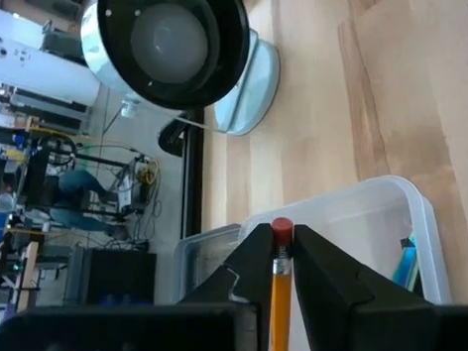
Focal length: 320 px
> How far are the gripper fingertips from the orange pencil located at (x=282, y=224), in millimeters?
The orange pencil located at (x=282, y=224) is 10 mm away.
